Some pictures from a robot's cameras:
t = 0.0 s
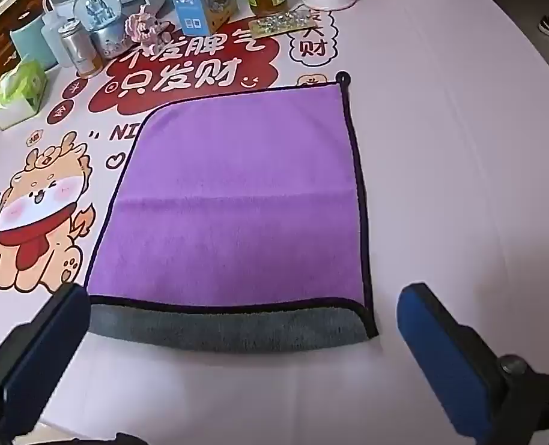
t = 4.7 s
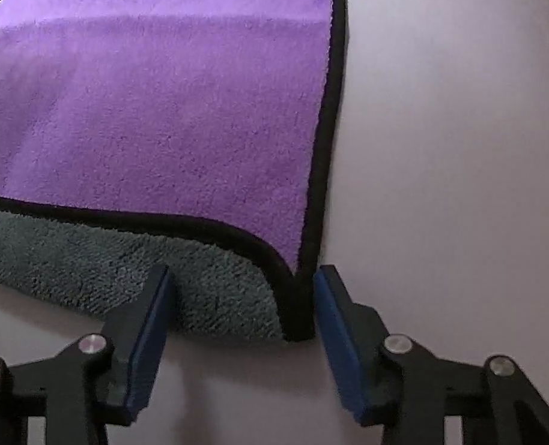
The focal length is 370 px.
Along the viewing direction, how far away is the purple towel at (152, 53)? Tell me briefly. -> Looks like 175 mm.
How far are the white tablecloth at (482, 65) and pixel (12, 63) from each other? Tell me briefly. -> Straight line: 297 mm.
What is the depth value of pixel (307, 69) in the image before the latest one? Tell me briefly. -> It's 510 mm away.
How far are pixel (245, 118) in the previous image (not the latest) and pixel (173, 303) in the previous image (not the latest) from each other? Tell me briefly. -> It comes to 255 mm.
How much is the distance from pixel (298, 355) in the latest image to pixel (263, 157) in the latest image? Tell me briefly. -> 82 mm
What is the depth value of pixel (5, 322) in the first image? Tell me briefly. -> Maybe 350 mm.
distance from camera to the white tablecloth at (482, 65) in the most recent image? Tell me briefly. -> 171 mm.
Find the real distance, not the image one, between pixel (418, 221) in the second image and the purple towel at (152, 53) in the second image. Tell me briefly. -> Approximately 158 mm.
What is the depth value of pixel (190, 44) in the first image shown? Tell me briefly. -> Roughly 605 mm.
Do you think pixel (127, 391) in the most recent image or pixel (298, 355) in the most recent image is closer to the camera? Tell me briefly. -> Pixel (127, 391) in the most recent image, by the look of it.
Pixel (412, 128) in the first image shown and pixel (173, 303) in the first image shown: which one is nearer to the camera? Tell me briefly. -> That would be pixel (173, 303) in the first image shown.
